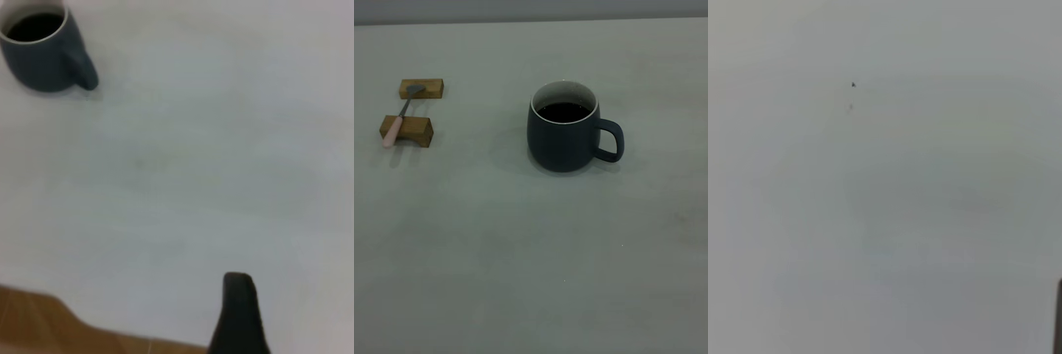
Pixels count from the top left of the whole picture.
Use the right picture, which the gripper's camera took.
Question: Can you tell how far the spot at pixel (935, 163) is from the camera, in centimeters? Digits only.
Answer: 52.3

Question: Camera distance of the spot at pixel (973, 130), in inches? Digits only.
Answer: 20.9

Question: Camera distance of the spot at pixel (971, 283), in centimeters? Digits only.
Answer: 48.0

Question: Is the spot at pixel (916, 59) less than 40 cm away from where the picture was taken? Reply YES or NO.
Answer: NO.

